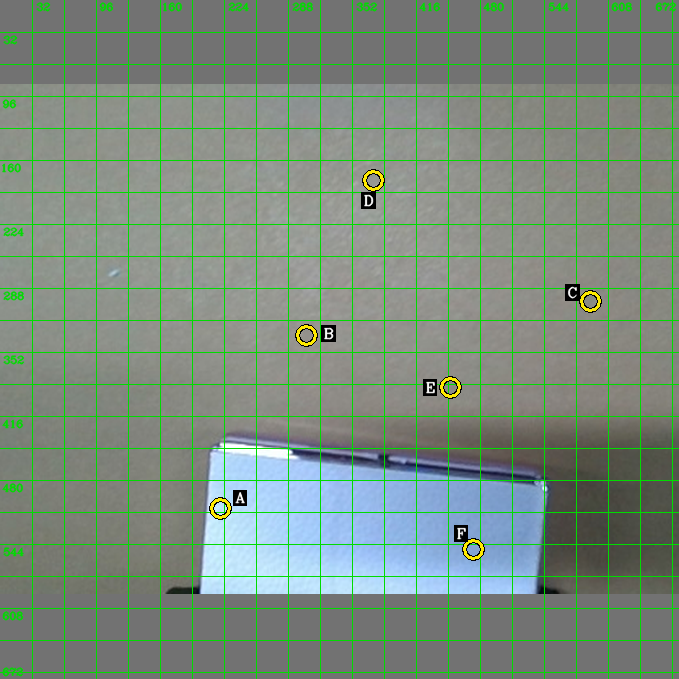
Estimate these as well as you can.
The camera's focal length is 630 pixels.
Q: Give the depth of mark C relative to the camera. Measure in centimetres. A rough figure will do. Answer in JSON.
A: {"answer_cm": 14}
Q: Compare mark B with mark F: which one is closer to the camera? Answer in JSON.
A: {"answer": "mark F"}
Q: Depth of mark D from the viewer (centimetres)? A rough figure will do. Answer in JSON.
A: {"answer_cm": 15}
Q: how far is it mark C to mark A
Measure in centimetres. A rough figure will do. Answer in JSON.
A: {"answer_cm": 9}
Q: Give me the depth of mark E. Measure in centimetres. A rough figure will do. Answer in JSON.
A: {"answer_cm": 15}
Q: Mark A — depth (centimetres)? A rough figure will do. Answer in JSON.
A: {"answer_cm": 14}
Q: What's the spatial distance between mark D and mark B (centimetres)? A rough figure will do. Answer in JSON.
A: {"answer_cm": 4}
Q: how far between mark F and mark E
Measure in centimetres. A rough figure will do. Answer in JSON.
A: {"answer_cm": 4}
